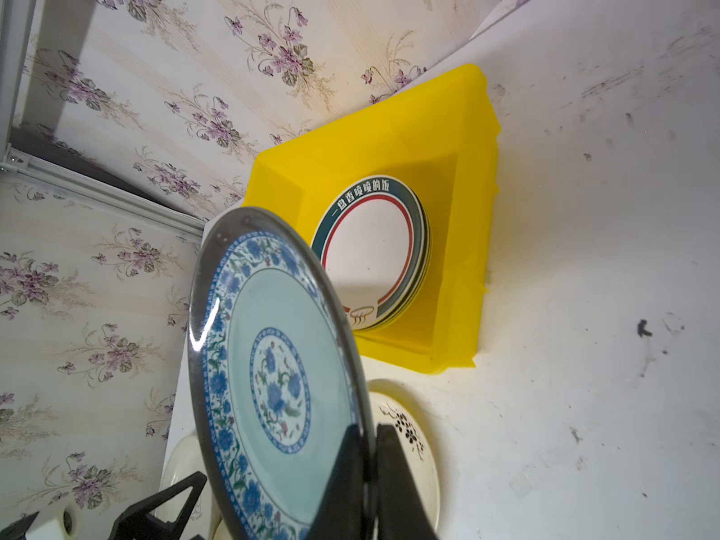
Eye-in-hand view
Comparing the spot at pixel (658, 299) with the spot at pixel (533, 143), the object at greater depth is the spot at pixel (533, 143).
The estimated depth of the spot at pixel (585, 488) from the camera is 21.7 cm.
Of the two, the spot at pixel (139, 363) and the spot at pixel (57, 76), the one nearest the camera is the spot at pixel (57, 76).
In the comparison between the spot at pixel (598, 17) and the spot at pixel (607, 493), the closer to the camera is the spot at pixel (607, 493).
